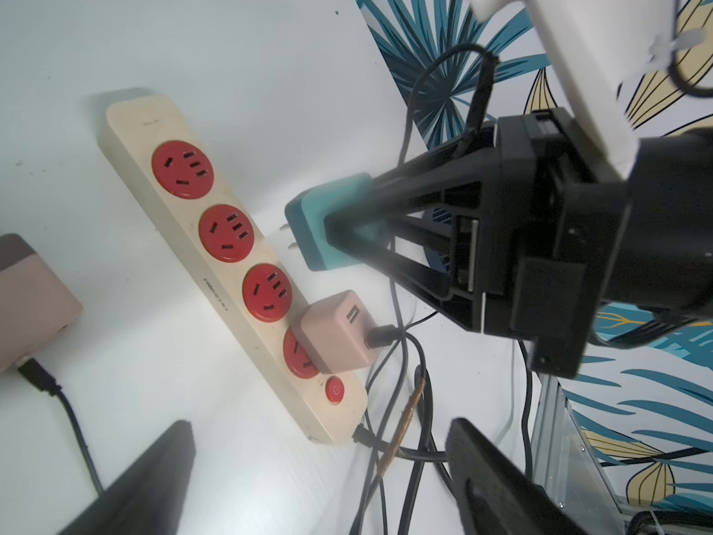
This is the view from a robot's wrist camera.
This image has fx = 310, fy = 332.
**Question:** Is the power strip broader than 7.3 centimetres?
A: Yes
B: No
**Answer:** B

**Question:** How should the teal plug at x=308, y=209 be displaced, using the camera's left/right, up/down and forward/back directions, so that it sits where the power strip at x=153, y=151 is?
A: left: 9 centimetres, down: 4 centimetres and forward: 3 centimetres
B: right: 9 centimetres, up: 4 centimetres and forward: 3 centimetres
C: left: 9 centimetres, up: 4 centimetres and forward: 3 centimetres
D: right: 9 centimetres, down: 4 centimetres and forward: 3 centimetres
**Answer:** C

